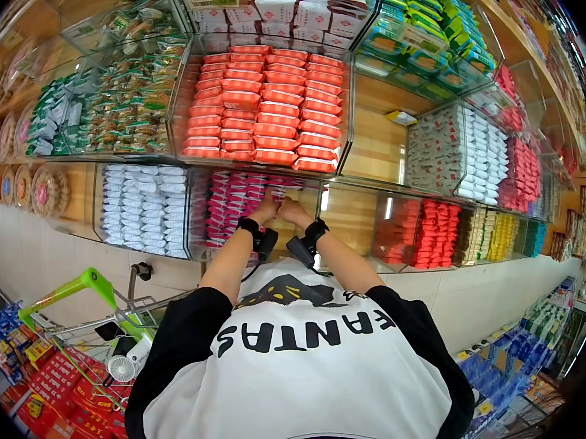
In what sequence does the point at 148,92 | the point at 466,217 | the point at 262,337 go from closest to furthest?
1. the point at 262,337
2. the point at 148,92
3. the point at 466,217

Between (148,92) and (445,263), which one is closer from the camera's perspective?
(148,92)

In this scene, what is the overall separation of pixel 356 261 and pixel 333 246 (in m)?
0.058

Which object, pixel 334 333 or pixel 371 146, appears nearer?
pixel 334 333

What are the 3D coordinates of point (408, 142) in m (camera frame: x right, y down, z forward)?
(0.359, -0.235, 0.601)

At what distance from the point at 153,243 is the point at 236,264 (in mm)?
286

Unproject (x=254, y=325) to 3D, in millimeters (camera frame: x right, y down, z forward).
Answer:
(-40, 112, 217)

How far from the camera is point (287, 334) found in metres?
0.209

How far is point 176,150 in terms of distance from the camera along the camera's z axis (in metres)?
0.341

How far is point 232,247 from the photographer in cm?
38.9

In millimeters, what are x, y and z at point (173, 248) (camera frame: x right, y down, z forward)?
(-301, 76, 510)

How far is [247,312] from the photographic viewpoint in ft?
0.798

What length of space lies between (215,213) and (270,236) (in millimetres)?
243

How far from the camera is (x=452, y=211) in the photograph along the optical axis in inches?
25.46

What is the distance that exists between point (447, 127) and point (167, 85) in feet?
2.031

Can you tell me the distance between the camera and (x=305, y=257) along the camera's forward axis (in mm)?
452

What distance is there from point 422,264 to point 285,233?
0.482 metres

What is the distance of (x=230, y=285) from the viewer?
0.340 meters

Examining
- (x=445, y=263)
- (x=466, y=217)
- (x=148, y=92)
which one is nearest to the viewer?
(x=148, y=92)

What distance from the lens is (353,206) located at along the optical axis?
832 millimetres

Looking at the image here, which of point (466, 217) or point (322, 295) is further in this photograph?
point (466, 217)

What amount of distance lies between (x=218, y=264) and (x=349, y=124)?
1.030 feet

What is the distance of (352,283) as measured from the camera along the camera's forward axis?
36.9 cm
